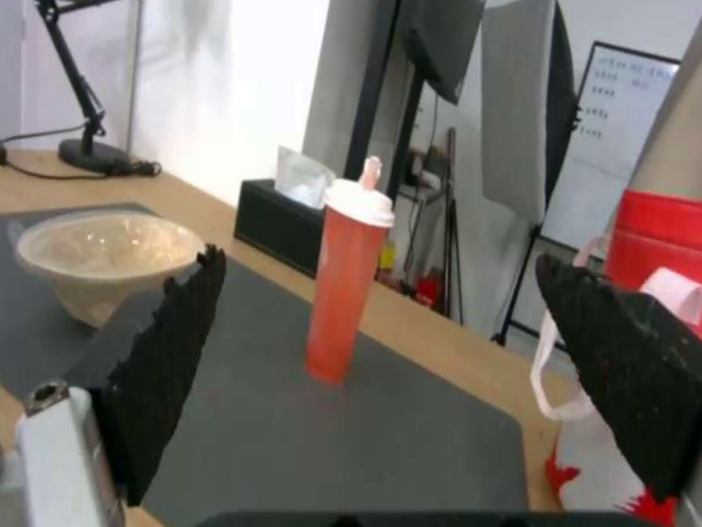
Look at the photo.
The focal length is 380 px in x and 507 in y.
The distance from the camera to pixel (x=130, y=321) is 8.6cm.
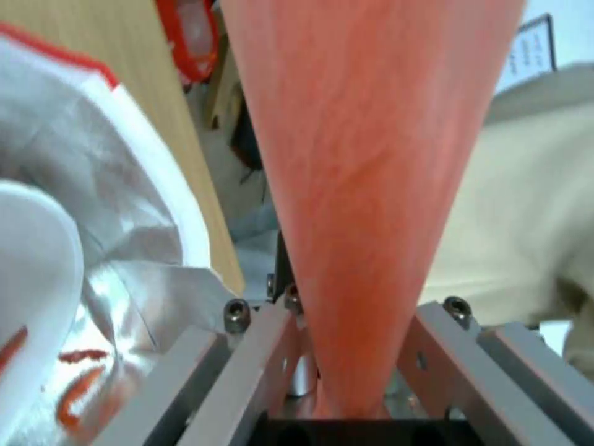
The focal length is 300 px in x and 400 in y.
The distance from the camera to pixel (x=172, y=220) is 24.7cm.
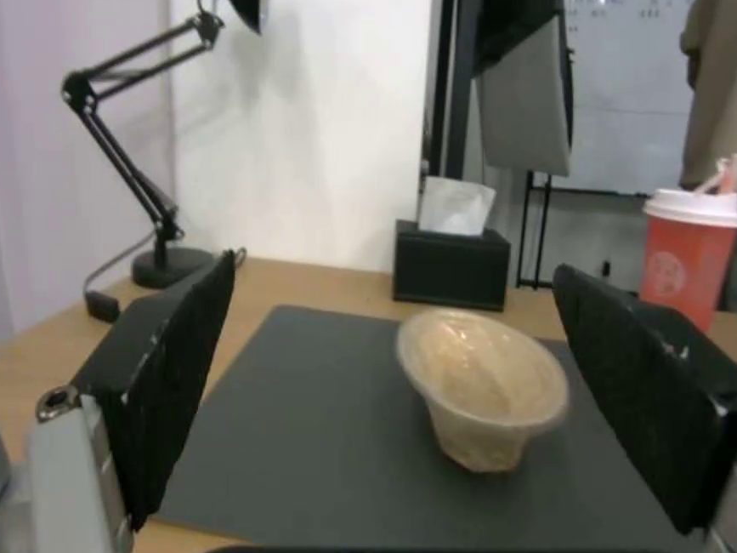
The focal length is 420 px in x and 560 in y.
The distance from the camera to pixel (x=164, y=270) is 68.2cm.
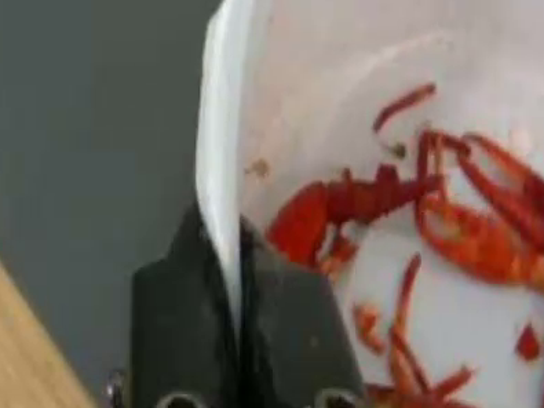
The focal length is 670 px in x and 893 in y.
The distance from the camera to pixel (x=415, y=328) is 21.5cm.
